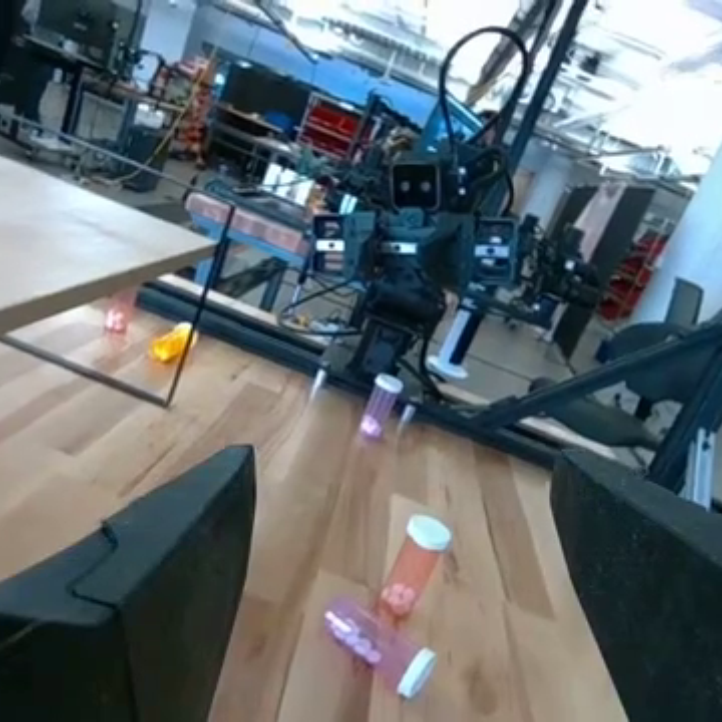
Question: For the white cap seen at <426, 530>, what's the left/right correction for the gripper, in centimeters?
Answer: right by 3.1cm

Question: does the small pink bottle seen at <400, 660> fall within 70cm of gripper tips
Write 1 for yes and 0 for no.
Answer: 1

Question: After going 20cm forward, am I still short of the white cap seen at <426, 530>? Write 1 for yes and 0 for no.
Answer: 1

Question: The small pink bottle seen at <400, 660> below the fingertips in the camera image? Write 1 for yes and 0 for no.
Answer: 1

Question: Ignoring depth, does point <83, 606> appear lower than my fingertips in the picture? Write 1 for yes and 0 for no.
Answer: 1

